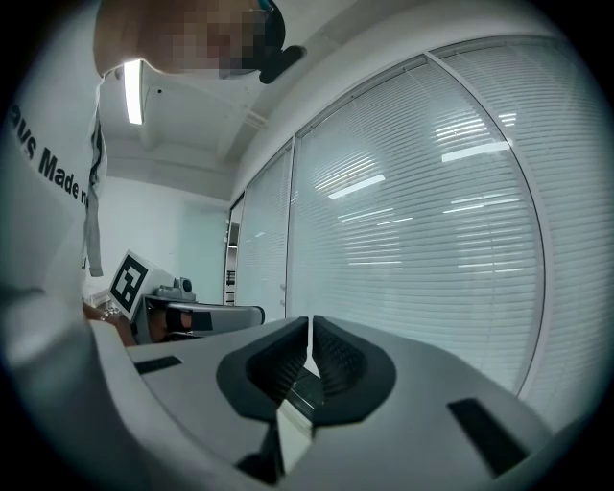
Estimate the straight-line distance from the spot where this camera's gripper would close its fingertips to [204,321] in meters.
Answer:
0.10

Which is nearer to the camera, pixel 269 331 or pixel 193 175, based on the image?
pixel 269 331

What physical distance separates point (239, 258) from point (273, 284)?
852 mm

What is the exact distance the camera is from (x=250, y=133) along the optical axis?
1899 millimetres

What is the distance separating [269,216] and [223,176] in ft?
6.81

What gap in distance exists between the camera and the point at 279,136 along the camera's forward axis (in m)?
1.22

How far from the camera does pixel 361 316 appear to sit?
48.6cm

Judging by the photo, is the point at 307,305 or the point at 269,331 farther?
the point at 307,305

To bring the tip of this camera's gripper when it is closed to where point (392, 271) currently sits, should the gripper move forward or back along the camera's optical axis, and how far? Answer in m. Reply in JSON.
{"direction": "forward", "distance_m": 0.325}

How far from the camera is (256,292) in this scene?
3.690 ft

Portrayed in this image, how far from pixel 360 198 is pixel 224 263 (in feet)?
7.96

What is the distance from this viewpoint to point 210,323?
0.12m

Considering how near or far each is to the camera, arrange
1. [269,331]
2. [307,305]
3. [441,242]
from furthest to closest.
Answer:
1. [307,305]
2. [441,242]
3. [269,331]

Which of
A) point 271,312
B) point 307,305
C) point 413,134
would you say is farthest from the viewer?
point 271,312

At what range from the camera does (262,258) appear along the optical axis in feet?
3.64

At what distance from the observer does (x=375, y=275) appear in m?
0.47

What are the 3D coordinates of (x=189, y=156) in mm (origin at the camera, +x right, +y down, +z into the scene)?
(-2168, -1616, 1913)

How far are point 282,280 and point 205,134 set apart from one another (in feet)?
8.94

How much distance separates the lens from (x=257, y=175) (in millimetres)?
1512

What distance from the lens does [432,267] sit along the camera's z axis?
0.34m

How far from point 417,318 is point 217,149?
10.730ft

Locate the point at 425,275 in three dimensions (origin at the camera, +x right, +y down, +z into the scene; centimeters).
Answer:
(34.3, 8.8, 35.5)

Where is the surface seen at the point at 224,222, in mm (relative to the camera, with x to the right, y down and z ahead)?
(-1502, -423, 2309)

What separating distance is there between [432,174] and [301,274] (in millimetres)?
704

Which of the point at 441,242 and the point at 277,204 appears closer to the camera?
the point at 441,242

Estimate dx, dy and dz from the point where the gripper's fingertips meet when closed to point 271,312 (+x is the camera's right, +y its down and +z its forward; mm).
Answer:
(-249, 400, 814)

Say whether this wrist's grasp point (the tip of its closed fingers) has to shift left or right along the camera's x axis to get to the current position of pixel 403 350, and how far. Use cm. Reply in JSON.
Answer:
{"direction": "right", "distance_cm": 5.1}
